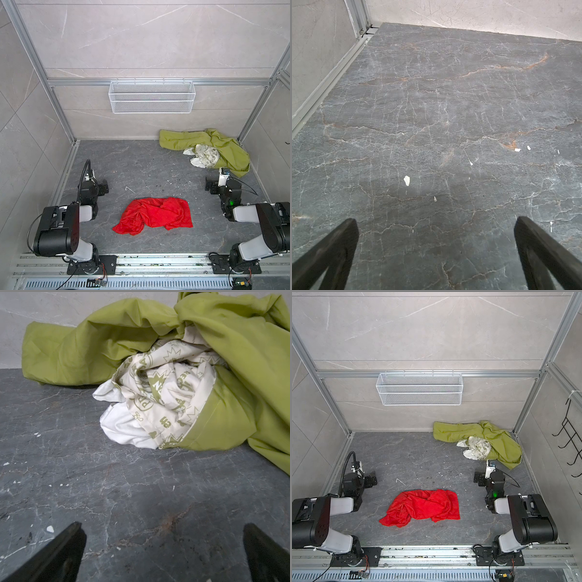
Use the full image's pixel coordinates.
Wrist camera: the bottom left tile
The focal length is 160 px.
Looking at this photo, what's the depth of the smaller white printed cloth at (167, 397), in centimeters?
18.6 cm
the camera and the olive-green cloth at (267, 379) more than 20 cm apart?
nope
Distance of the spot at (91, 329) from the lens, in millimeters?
227 mm
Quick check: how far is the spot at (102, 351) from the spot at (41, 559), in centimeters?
25.6 cm
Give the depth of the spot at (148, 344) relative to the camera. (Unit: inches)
9.4 in
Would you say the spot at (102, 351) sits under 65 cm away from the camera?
yep
